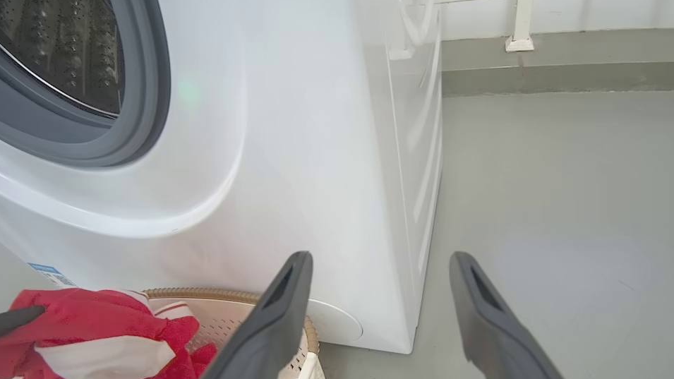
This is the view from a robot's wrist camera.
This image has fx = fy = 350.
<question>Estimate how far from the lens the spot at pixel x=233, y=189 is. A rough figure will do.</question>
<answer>around 306 millimetres</answer>
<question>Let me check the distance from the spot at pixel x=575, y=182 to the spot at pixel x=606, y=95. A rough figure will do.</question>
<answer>around 398 millimetres</answer>
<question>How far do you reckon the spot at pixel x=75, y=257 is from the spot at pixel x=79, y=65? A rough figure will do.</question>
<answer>around 313 millimetres</answer>
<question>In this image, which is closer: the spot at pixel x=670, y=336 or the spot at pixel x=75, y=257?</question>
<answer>the spot at pixel x=670, y=336</answer>
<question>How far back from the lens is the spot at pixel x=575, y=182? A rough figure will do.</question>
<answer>around 645 millimetres</answer>
